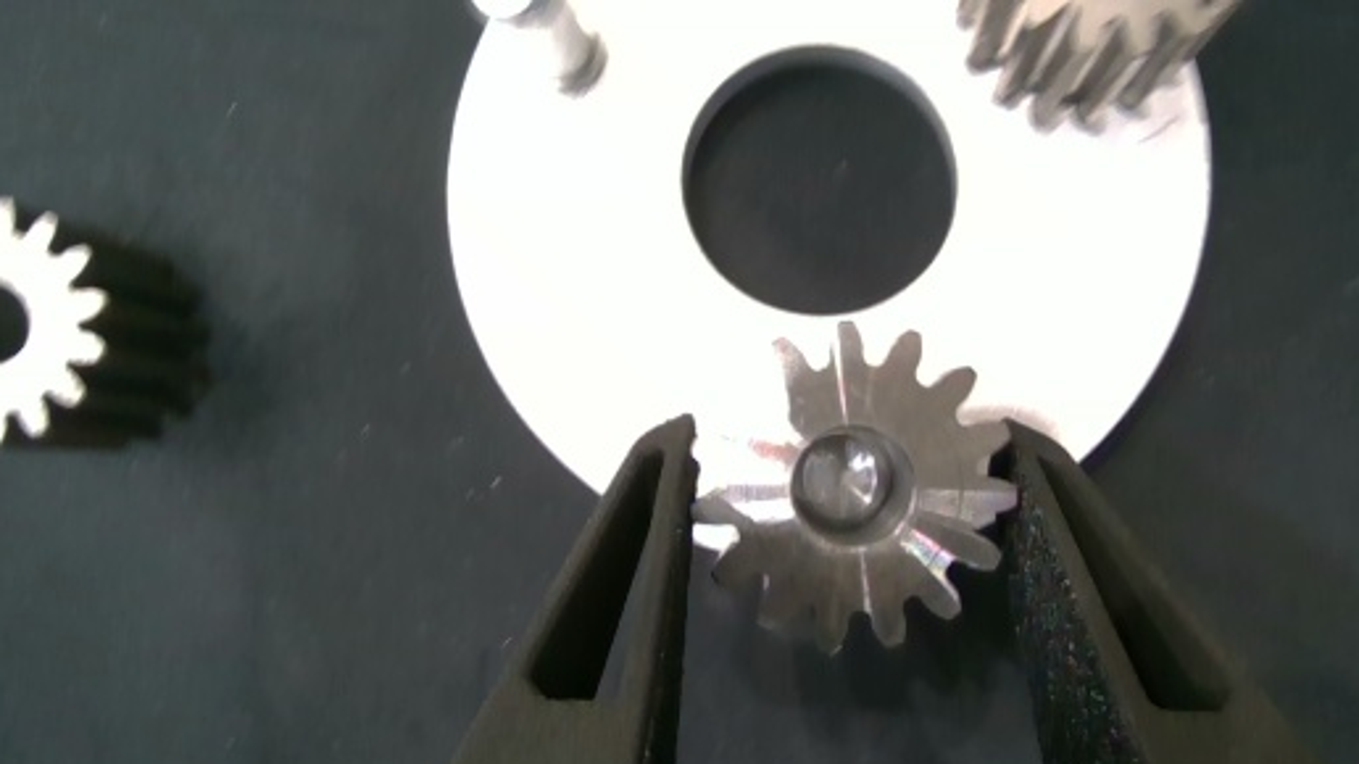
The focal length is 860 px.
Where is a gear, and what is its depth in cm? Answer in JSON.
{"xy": [862, 509], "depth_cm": 11.3}
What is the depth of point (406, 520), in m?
0.17
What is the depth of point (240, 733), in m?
0.17
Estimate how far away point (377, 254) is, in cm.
16.7
